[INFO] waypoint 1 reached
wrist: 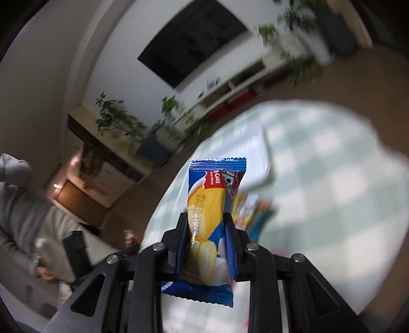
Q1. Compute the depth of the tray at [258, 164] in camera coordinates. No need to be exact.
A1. 0.3 m

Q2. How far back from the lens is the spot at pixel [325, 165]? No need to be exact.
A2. 0.2 m

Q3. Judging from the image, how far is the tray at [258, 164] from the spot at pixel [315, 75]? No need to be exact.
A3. 1.6 m

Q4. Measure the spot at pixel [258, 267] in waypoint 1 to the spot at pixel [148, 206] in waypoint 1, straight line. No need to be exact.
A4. 2.3 m

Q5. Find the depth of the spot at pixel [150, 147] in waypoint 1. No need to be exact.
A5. 2.4 m

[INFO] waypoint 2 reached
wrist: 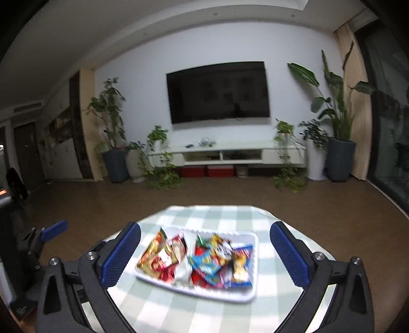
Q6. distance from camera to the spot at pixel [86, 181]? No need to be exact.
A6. 2.6 m

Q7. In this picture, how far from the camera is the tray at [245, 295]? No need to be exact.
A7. 0.2 m

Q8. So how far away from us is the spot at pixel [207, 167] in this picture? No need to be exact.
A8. 2.1 m

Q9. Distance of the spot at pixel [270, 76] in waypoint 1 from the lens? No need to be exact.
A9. 1.5 m

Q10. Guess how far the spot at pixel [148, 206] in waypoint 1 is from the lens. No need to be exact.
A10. 2.1 m

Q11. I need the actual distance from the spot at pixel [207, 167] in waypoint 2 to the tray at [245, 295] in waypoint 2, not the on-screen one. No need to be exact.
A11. 1.9 m

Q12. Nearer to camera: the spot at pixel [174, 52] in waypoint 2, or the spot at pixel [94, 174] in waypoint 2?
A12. the spot at pixel [174, 52] in waypoint 2

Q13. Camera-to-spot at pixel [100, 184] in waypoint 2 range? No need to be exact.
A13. 2.3 m

